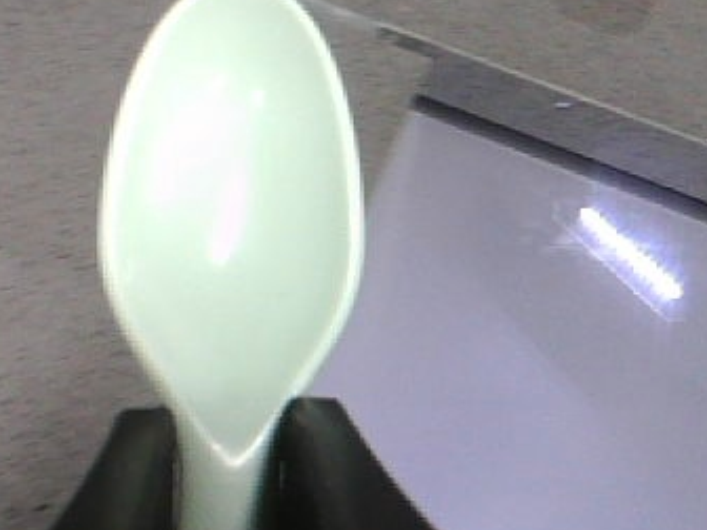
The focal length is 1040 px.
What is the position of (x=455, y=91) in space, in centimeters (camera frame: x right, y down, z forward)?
(6.2, -10.6, 64.8)

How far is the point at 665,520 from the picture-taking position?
843mm

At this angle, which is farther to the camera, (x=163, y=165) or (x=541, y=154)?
(x=541, y=154)

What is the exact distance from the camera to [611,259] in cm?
73.0

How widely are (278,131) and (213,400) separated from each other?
1.45 inches

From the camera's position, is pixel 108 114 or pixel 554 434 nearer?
pixel 108 114

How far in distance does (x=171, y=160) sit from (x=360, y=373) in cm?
62.0

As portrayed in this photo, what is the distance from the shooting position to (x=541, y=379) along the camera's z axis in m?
0.764

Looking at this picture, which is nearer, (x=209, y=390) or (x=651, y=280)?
(x=209, y=390)

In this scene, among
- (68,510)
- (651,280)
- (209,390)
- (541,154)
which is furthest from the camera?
(651,280)

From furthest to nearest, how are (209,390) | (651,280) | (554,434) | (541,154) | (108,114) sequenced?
1. (554,434)
2. (651,280)
3. (541,154)
4. (108,114)
5. (209,390)

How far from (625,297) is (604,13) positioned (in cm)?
19.7

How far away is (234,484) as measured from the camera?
0.380 feet

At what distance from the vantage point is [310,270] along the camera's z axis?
0.134m

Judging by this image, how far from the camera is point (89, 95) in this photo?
0.528 m

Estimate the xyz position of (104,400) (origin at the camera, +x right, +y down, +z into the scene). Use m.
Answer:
(-0.103, 0.057, 0.426)

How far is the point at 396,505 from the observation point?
96mm

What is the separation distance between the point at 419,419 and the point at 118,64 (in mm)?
358

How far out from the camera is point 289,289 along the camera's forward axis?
13.4cm

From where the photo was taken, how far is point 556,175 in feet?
2.246

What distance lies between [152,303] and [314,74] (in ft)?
0.123

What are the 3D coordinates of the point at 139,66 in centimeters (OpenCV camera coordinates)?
(-2.9, -2.7, 13.9)

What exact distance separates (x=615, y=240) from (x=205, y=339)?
615 mm
